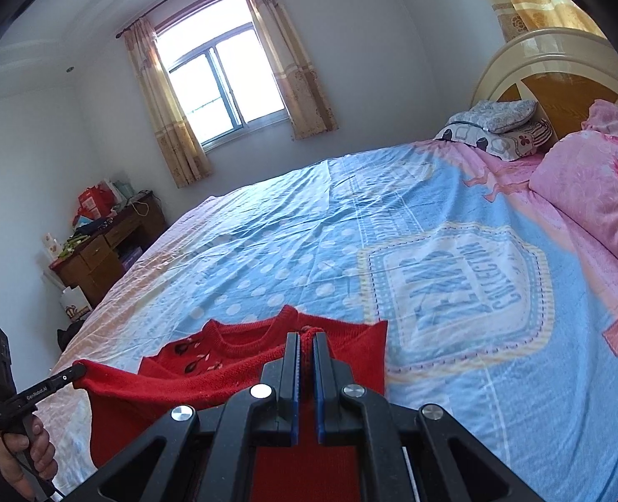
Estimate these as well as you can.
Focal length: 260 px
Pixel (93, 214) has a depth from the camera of 1.796 m.
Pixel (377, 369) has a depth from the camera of 0.247 m.
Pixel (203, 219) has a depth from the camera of 1.086 m.
